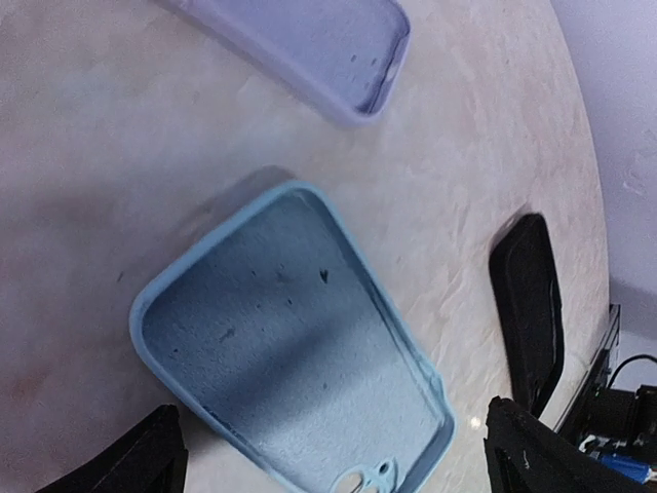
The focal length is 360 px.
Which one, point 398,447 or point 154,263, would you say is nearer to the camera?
point 154,263

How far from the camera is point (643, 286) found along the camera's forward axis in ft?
1.371

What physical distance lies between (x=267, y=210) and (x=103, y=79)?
0.068 meters

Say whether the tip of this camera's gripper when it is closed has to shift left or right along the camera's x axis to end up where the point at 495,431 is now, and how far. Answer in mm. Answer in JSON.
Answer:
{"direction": "right", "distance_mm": 47}

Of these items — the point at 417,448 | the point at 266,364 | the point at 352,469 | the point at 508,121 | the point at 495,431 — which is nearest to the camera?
the point at 495,431

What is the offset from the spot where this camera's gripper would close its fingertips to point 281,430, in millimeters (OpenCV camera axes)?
(-18, 15, 23)

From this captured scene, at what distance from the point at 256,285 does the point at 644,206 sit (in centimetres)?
56.6

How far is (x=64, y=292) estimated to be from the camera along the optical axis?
0.081 m

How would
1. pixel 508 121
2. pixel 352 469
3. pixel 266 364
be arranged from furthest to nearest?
pixel 508 121
pixel 352 469
pixel 266 364

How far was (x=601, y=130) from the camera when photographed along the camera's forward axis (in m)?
0.414

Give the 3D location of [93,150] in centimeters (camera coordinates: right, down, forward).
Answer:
(-6.7, -2.8, 8.6)

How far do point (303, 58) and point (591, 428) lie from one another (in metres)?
0.465

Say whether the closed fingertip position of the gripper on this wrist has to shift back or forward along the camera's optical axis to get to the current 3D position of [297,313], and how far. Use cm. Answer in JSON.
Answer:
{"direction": "forward", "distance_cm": 2.8}

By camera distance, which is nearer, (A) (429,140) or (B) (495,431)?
(B) (495,431)

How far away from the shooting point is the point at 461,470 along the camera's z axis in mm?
187

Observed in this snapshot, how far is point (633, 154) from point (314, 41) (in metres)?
0.516

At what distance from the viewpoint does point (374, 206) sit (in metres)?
0.145

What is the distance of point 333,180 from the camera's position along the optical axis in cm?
13.3

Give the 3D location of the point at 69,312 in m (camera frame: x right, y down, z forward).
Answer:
(-0.072, 0.018, 0.082)

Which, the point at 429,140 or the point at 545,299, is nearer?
the point at 429,140

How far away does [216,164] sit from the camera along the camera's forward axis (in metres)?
0.108

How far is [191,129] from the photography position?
0.103 m

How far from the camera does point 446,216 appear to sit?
17.2 cm

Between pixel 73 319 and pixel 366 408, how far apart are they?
0.375 ft

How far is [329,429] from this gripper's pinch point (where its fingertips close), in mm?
41

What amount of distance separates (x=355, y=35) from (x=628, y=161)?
496 mm

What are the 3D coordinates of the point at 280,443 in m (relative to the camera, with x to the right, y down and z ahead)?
(-0.018, 0.071, 0.117)
